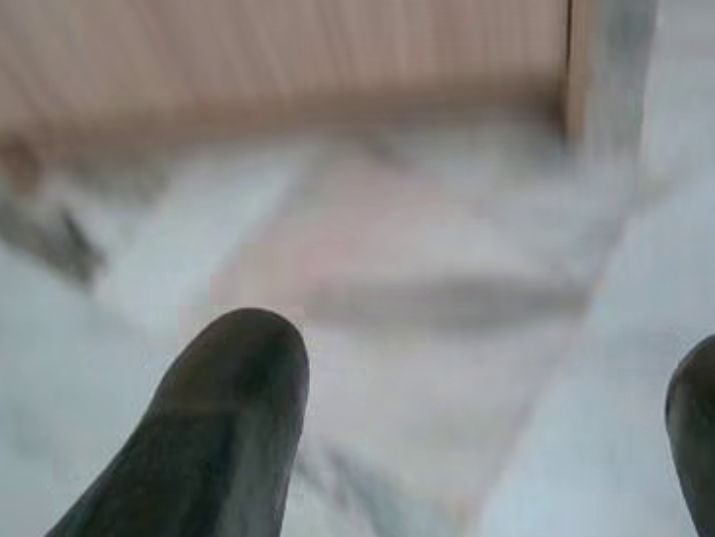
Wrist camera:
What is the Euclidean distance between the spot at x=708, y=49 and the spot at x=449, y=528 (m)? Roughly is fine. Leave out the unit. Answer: 0.58
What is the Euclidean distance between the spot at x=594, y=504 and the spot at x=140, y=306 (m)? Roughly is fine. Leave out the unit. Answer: 0.45
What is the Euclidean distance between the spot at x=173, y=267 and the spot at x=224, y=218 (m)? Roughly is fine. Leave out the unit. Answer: 0.07
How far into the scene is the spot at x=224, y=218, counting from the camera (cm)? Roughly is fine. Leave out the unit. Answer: 82
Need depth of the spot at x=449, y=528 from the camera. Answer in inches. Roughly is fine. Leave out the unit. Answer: 23
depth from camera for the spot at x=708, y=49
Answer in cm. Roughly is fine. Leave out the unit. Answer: 84
